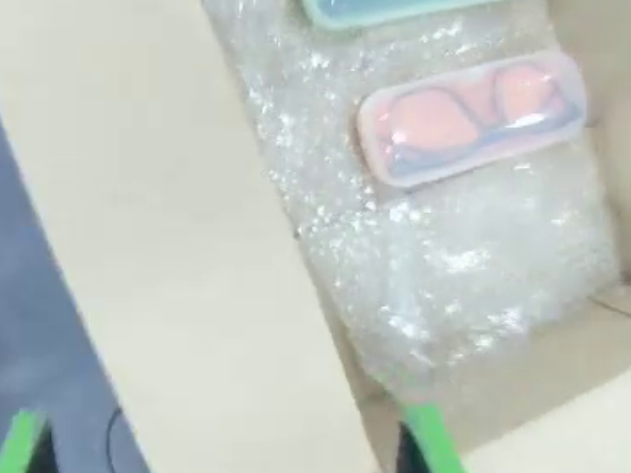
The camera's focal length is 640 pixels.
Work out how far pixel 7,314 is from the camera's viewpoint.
121.2 cm.

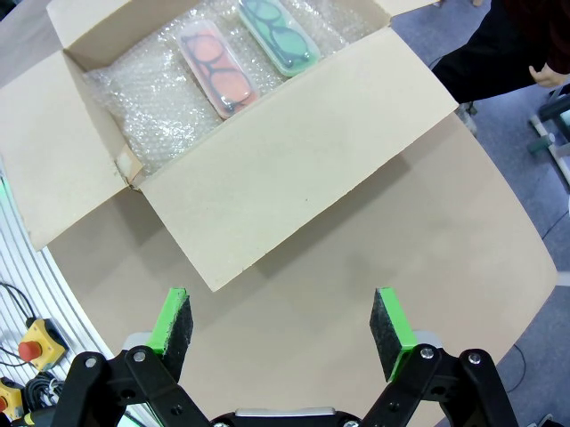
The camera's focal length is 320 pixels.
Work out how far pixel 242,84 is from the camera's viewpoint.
40.7 cm.

